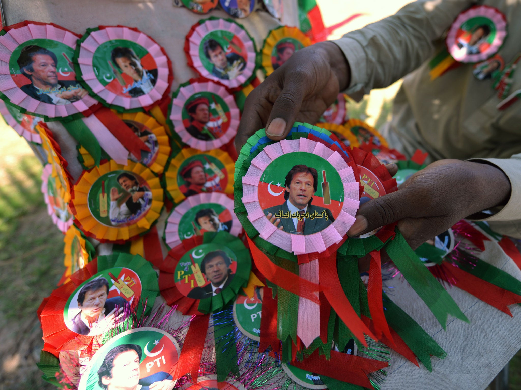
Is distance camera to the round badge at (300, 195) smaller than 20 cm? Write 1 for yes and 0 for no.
0
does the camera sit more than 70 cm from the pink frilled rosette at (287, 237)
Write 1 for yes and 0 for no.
0
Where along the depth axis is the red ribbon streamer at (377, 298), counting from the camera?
Roughly 30.8 cm.
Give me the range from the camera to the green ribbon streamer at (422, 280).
Roughly 30.1 cm.
